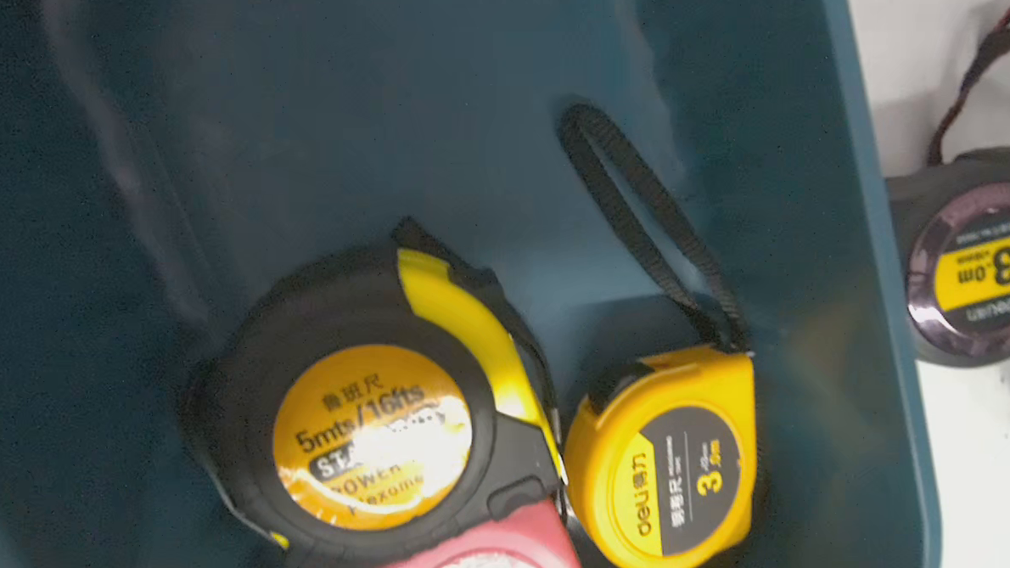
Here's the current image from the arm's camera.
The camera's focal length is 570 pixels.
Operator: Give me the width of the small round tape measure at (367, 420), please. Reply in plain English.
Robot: Around 9 cm across.
